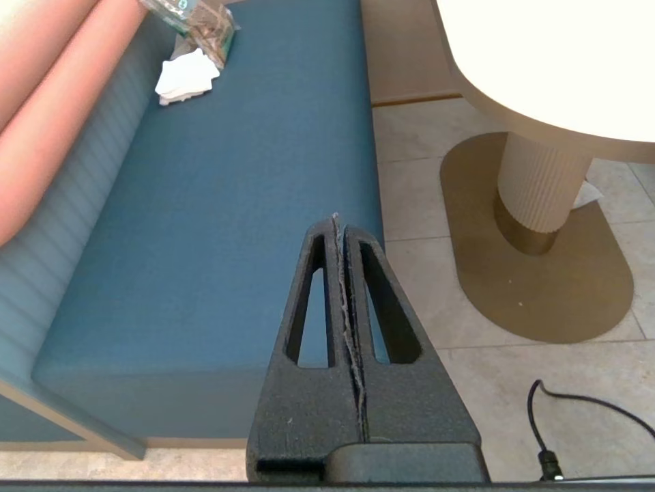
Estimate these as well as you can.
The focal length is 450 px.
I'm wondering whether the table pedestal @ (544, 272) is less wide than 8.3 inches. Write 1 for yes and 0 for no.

0

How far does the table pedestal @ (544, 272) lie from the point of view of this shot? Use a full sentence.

The range from the camera to the table pedestal @ (544, 272) is 40.9 inches.

